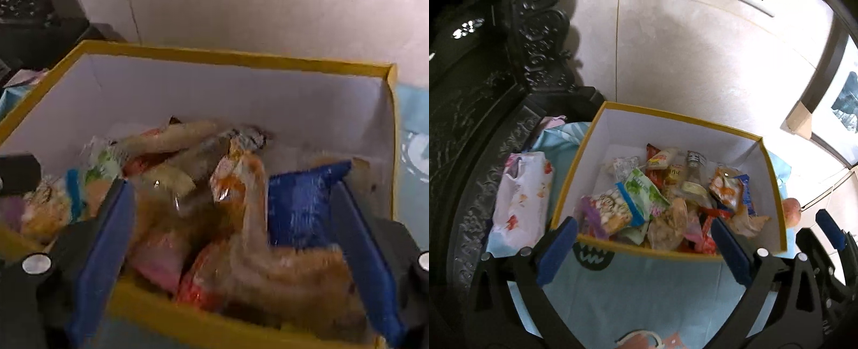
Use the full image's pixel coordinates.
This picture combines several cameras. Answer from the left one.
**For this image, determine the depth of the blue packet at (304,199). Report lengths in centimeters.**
It's 26.3 centimeters away.

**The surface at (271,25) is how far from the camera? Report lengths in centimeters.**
It's about 42.7 centimeters away.

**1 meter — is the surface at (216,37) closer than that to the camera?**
yes

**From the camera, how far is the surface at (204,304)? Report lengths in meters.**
It's about 0.246 meters away.

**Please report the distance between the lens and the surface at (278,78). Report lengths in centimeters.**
The surface at (278,78) sits about 33.6 centimeters away.

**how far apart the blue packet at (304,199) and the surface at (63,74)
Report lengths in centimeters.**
Around 27.3 centimeters.

